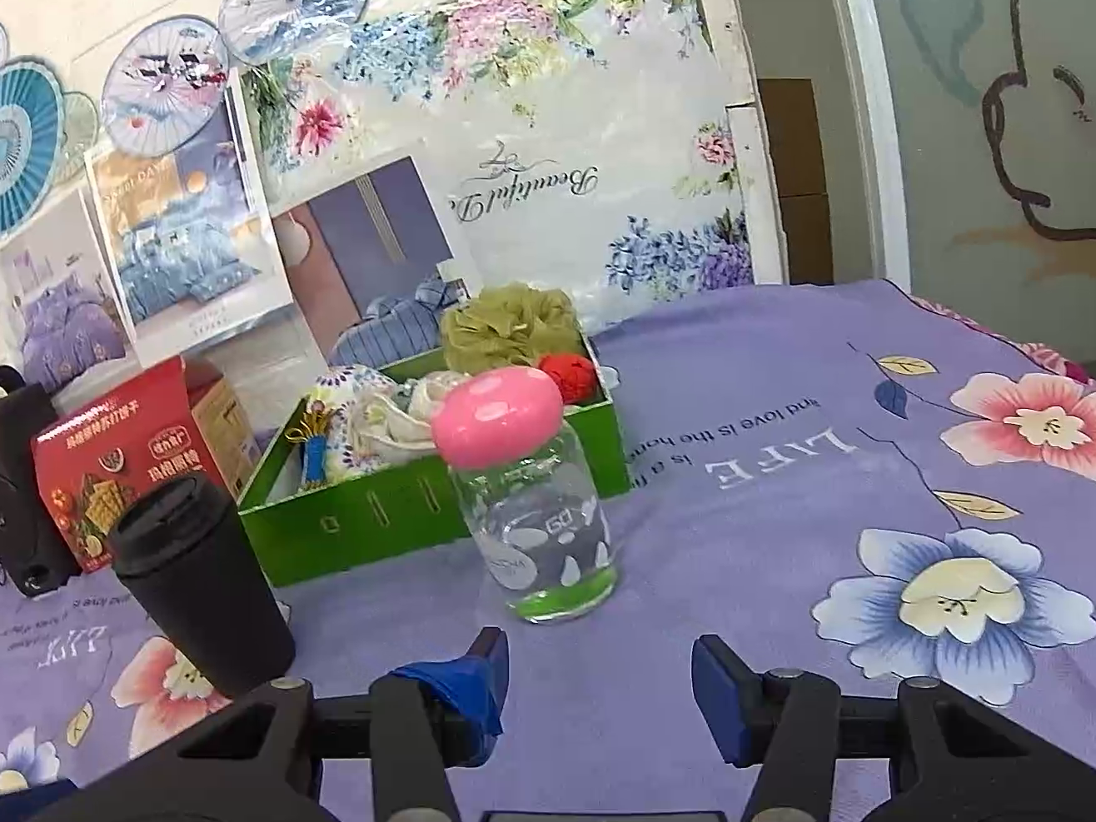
### If they were exactly equal in size, which would fill less of the frame: the pink-lidded jar located at [523, 480] or the red pompom located at [579, 367]?
the red pompom

### If this photo were printed and then turned round through a full circle, which side would the red carton located at [171, 420] be on, left or right?
left

### With sorted(objs, key=lambda o: -o.x), would the red carton located at [171, 420] appear before or after a detection at the image's centre column?
after

### To put a marker next to the black cylinder located at [181, 547] on the side nearest the red pompom located at [579, 367], should it go on the right or left of the black cylinder located at [181, 547] in the photo?
right

